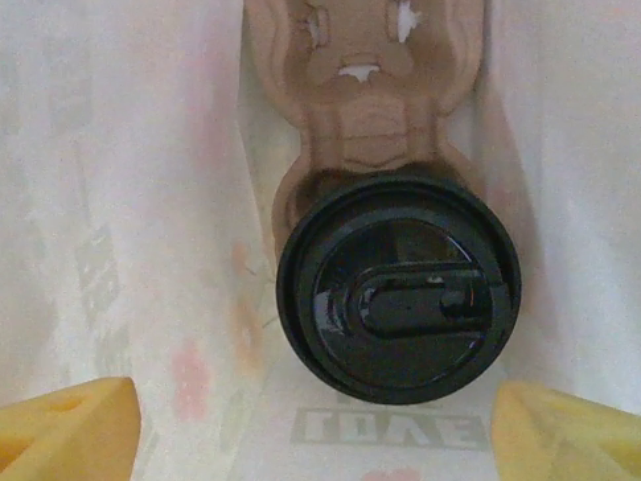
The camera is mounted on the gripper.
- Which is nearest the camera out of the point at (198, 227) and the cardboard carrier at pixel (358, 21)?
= point at (198, 227)
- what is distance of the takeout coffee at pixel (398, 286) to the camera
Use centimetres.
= 17.8
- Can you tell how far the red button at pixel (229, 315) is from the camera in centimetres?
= no red button in this image
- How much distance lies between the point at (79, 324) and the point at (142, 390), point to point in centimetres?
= 3.2
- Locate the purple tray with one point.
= not in this picture
